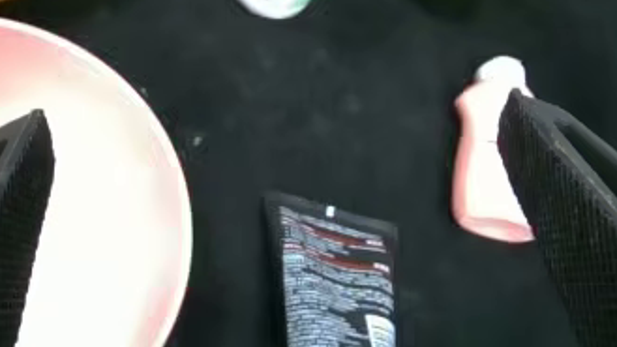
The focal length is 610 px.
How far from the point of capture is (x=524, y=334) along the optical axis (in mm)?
346

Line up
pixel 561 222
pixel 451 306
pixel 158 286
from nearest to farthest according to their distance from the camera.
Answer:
pixel 561 222
pixel 158 286
pixel 451 306

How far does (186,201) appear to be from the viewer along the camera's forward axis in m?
0.211

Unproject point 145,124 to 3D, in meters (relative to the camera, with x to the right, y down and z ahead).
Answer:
(-0.060, -0.018, 0.215)

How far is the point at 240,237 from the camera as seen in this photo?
0.947 ft

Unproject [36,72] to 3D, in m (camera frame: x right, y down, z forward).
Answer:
(-0.102, -0.038, 0.214)

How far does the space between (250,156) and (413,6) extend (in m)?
0.168

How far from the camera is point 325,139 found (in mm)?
331

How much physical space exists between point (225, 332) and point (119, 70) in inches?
5.32

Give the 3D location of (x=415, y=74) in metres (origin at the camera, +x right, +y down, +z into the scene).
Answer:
(0.064, -0.061, 0.379)

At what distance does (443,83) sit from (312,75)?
0.093m

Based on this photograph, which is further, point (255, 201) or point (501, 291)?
point (501, 291)

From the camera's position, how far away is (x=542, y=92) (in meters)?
0.427

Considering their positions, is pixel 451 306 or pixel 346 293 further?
pixel 451 306

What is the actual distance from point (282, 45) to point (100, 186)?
14.3 centimetres

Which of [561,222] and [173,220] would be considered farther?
[173,220]

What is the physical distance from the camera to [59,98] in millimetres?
224

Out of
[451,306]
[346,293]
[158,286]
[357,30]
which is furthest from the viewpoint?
[357,30]

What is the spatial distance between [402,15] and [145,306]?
26.1cm

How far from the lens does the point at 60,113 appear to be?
0.229 m

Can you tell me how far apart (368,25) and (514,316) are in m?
0.185

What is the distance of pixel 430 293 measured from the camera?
12.90 inches

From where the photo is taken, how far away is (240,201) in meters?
0.295
